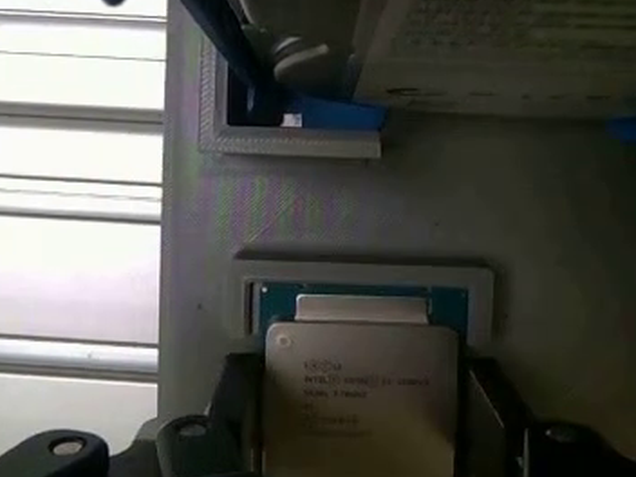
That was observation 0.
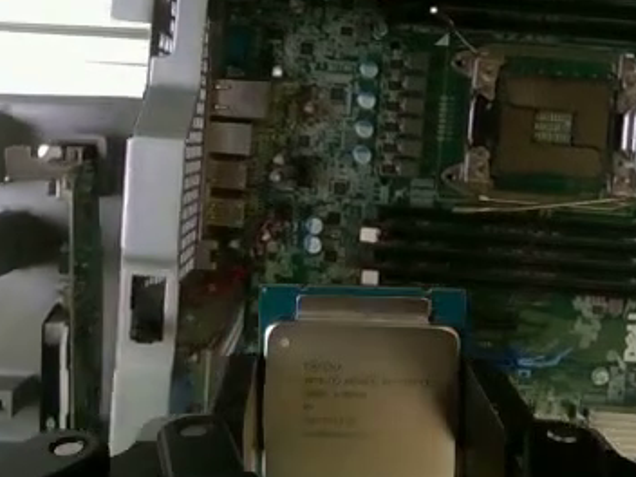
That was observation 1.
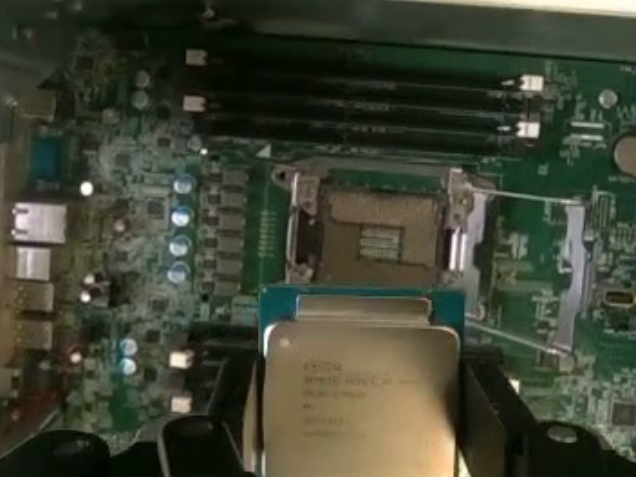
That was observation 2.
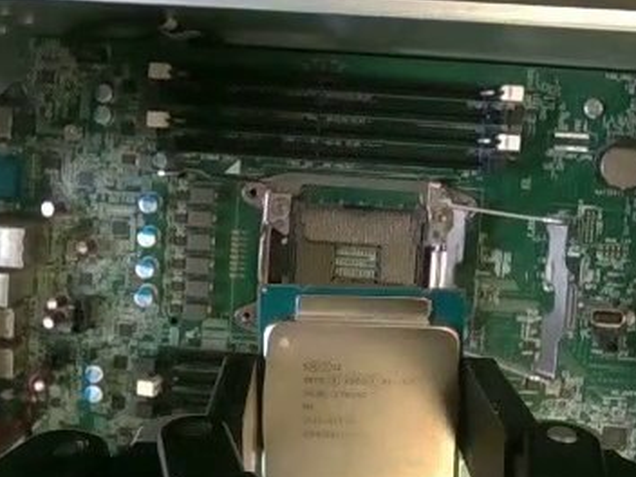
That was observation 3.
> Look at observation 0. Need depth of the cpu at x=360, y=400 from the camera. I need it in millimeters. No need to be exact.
about 154 mm
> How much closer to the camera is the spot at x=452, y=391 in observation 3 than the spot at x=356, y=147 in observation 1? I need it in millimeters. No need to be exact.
202 mm
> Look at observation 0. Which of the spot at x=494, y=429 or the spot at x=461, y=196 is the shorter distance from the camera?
the spot at x=494, y=429
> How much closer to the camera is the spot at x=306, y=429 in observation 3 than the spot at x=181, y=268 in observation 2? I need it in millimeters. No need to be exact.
188 mm
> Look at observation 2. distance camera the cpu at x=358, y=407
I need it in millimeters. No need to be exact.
about 145 mm
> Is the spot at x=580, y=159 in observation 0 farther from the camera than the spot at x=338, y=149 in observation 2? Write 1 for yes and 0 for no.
0
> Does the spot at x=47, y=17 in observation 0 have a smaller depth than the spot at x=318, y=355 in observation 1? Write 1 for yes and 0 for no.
0
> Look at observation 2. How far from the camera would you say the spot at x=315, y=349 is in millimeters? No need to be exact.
about 145 mm
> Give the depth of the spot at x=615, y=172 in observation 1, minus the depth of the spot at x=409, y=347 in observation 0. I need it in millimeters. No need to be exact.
196 mm
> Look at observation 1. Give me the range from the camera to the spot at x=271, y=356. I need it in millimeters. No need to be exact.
about 141 mm
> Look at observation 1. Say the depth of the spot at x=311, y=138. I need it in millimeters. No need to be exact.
about 351 mm
